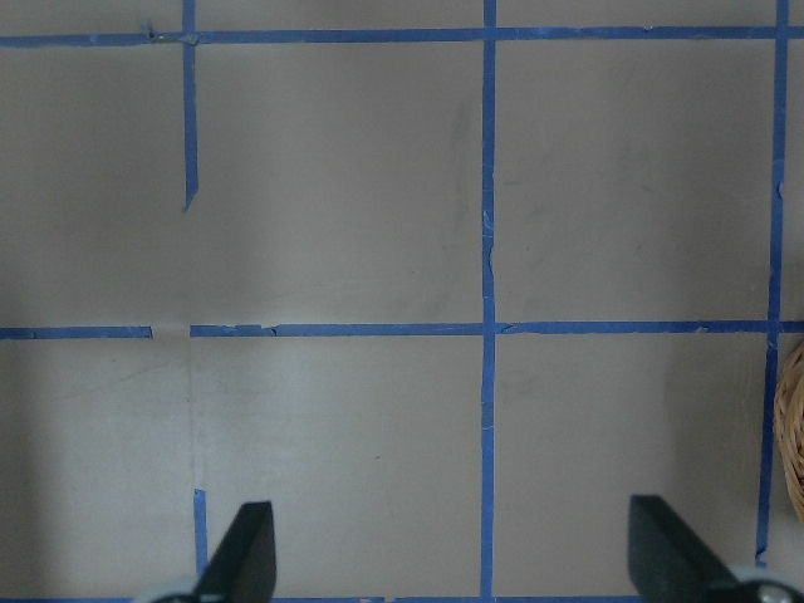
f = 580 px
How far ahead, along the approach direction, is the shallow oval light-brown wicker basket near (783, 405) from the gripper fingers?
0.308 meters more.

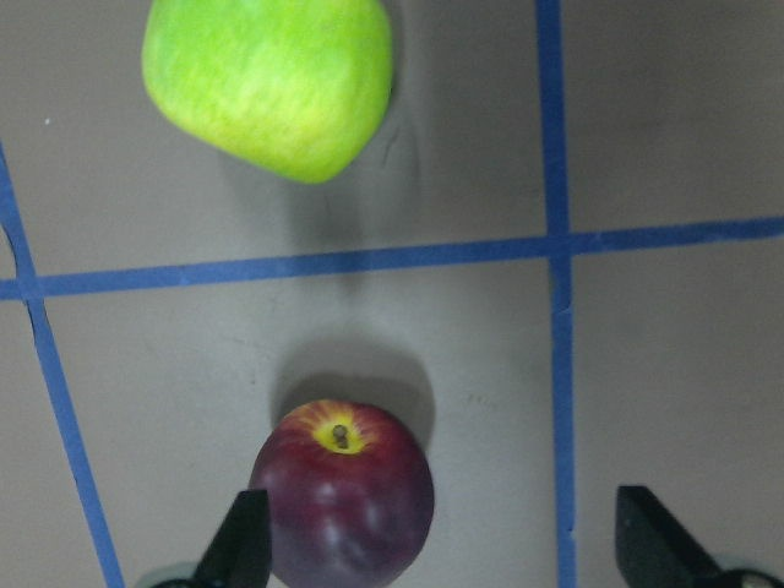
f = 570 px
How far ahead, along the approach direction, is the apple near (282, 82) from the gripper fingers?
0.016 meters more.

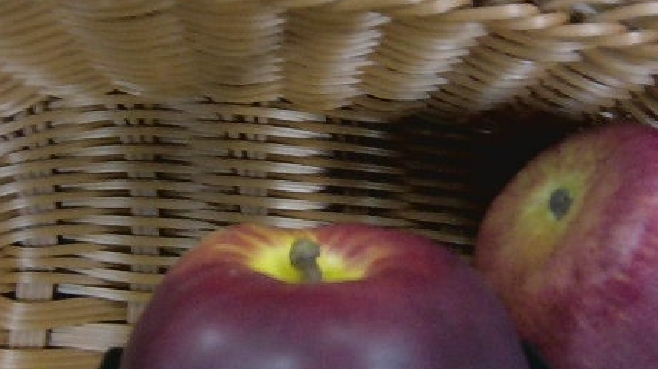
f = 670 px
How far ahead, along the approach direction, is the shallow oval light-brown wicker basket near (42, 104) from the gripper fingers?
0.039 meters more.

